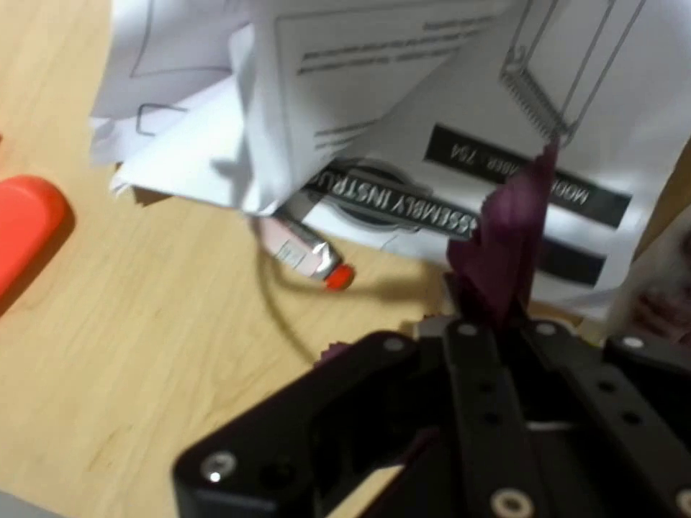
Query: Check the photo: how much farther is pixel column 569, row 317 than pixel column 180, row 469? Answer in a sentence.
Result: Measured from the camera, pixel column 569, row 317 sits behind pixel column 180, row 469 by 21.6 cm.
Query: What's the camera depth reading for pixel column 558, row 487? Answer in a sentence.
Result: Measured from the camera, pixel column 558, row 487 is 8.0 cm away.
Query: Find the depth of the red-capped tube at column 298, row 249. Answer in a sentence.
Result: Measured from the camera, the red-capped tube at column 298, row 249 is 29.0 cm away.
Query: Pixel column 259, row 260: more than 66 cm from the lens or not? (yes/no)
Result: No.
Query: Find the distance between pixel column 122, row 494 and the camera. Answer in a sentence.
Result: From the look of it, pixel column 122, row 494 is 37.0 cm from the camera.
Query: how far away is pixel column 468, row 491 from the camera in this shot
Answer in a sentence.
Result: Relative to the camera, pixel column 468, row 491 sits at a depth of 7.1 cm.
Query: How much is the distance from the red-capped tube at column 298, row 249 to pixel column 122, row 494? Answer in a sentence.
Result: Measured point to point, the red-capped tube at column 298, row 249 and pixel column 122, row 494 are 22.2 cm apart.
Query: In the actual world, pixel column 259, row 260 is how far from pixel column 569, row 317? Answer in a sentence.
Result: Between pixel column 259, row 260 and pixel column 569, row 317, the distance is 18.4 cm.
